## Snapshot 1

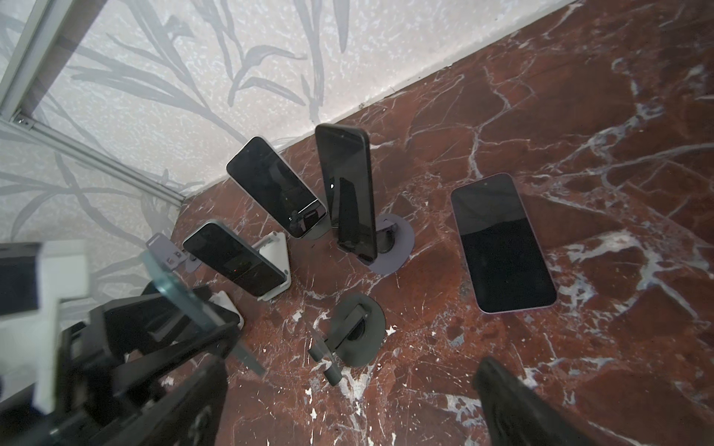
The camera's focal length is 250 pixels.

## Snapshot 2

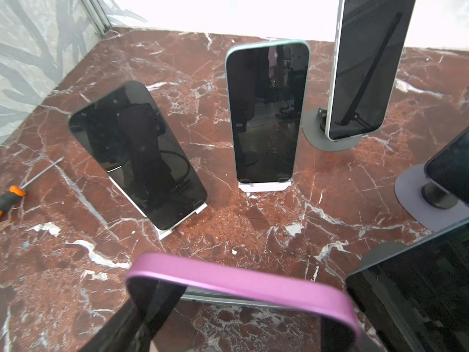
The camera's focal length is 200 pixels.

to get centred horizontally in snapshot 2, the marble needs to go right.
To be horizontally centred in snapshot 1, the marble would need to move left.
